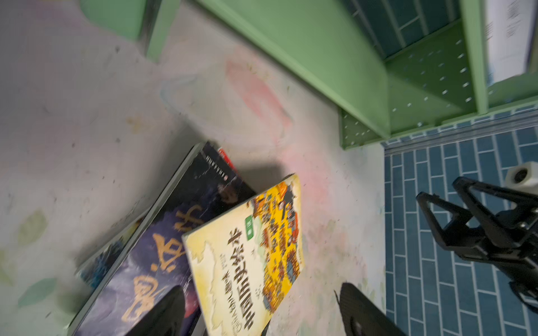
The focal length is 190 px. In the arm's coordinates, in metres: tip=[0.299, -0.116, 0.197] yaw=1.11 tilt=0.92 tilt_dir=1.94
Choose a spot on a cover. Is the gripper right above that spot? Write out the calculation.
Cover: pixel (245, 250)
Going straight down, the gripper lands at: (187, 253)
Error right in the picture ≈ 0.082 m
Error up in the picture ≈ -0.010 m
Picture right, in the arm's axes = (cos(yaw), sin(yaw)) = (cos(1.11), sin(1.11)) = (0.445, 0.896)
Picture up, in the arm's axes = (-sin(yaw), cos(yaw)) = (-0.896, 0.445)
Move = error right · picture right + error up · picture up = 0.082 · (0.445, 0.896) + (-0.010) · (-0.896, 0.445) = (0.045, 0.069) m
Target = tip + move = (0.299, -0.116) + (0.045, 0.069) = (0.344, -0.047) m
Length of the move = √(0.045² + 0.069²) = 0.082 m
Lined up (within 0.02 m)? 0.082 ≥ 0.02, so no
